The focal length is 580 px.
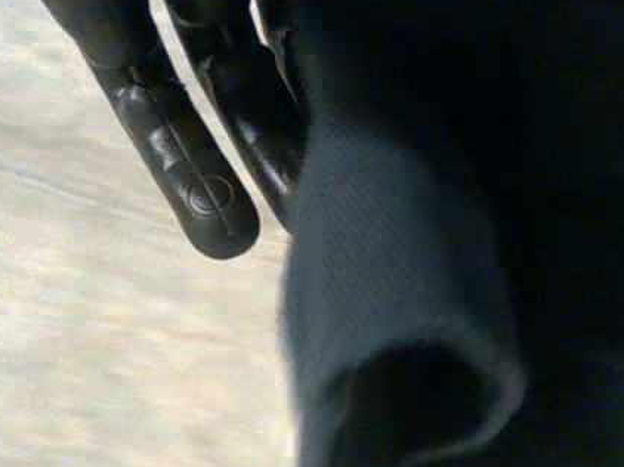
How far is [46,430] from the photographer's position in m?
0.556

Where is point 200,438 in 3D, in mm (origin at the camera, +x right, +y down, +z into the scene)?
(-111, 206, 591)

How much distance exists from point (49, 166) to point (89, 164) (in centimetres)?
3.5

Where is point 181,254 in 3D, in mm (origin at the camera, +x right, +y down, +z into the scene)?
(-132, 22, 607)

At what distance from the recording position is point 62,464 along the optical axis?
0.556 meters

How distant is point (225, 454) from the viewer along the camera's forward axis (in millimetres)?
595

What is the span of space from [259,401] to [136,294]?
165 mm

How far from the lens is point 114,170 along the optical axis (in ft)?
1.969

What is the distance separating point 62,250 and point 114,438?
0.612 ft

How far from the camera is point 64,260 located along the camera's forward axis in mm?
578

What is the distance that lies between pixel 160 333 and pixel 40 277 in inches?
4.77

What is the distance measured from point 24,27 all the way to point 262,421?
0.456m

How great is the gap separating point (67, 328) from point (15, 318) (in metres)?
0.045

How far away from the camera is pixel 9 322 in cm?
55.9

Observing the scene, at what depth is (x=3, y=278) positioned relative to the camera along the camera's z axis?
56.3 cm

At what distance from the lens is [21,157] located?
579 mm

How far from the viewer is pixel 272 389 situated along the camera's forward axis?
24.23 inches

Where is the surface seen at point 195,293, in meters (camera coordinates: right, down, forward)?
(-0.117, 0.062, 0.607)
